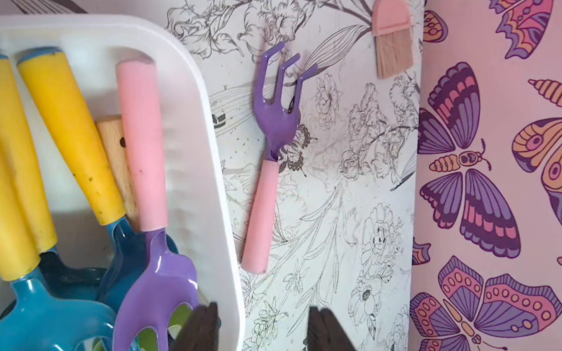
Input: So how far is the point at (173, 6) from the point at (491, 61)?
A) 543 mm
B) 113 mm
C) 1189 mm
D) 248 mm
Output: A)
Input: I'd like the distance from the camera to the point at (455, 55).
A) 367 mm
B) 602 mm
C) 224 mm
D) 137 mm
Output: B)
Input: Is the camera more than 300 mm away from the point at (27, 305)?
A) Yes
B) No
Output: B)
Input: Which of these is closer to the viewer: the point at (173, 6) or the point at (510, 255)?
A) the point at (173, 6)
B) the point at (510, 255)
Output: A)
Input: Give me the range from the camera to the point at (491, 61).
A) 307 mm
B) 567 mm
Output: B)
Input: I want to know how far the point at (27, 305) is from the point at (414, 168).
A) 1909 mm
B) 1052 mm
C) 580 mm
D) 320 mm
Output: C)
Input: For this image, determine the depth of the point at (414, 168).
A) 619 mm
B) 394 mm
Output: A)
Input: Let me know whether the point at (469, 15) is farther from the camera than 800 mm.
A) No
B) Yes
Output: A)
